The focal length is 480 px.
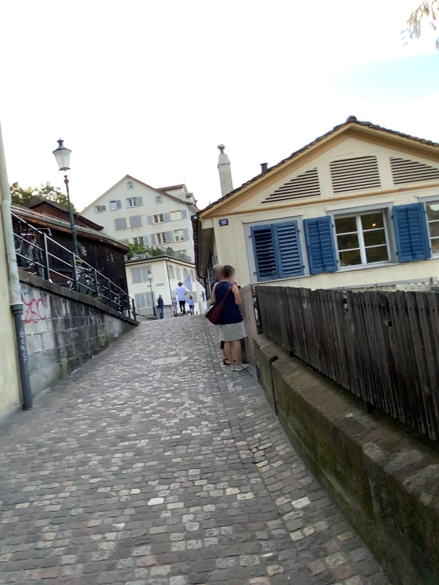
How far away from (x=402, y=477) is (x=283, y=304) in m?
2.37

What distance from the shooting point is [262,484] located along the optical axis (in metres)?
3.26

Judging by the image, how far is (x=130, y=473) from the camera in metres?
3.71

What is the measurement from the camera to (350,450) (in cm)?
245

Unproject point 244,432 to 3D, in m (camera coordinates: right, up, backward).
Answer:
(0.24, -1.32, -4.38)

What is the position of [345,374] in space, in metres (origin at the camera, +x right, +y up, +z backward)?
(0.75, -0.52, -2.86)

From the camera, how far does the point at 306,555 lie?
243cm

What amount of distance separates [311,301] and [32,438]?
3.23 meters

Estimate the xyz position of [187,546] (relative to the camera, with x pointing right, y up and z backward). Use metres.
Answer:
(-0.17, -1.41, -2.63)

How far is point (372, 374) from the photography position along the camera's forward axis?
239cm

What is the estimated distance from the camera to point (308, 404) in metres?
3.10

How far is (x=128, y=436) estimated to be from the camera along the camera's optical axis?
4598 millimetres

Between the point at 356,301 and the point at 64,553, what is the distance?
210 centimetres

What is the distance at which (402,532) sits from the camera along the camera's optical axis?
1.88 metres

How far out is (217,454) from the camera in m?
3.91

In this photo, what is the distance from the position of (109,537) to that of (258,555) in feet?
2.93
